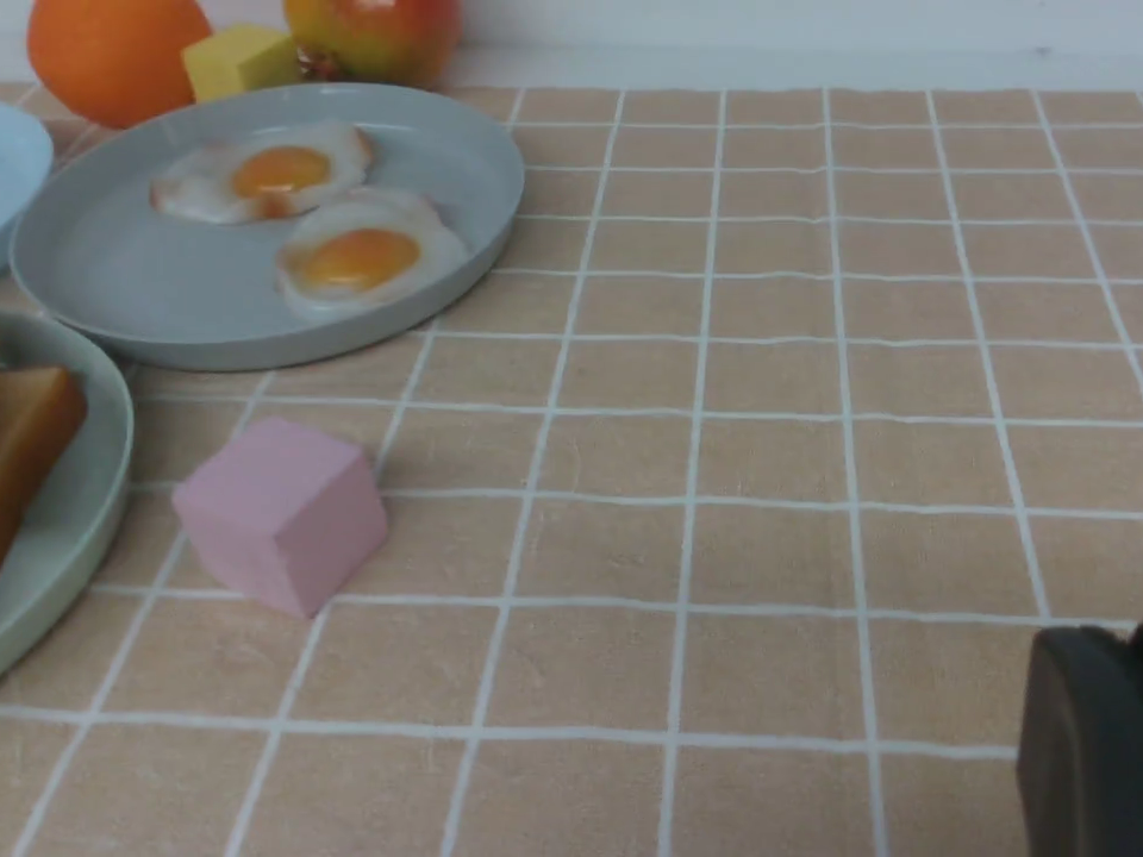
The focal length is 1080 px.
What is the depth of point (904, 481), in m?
0.317
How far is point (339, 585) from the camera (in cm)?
29.3
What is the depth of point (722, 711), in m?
0.262
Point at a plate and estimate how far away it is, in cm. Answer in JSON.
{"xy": [155, 281], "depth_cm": 40.0}
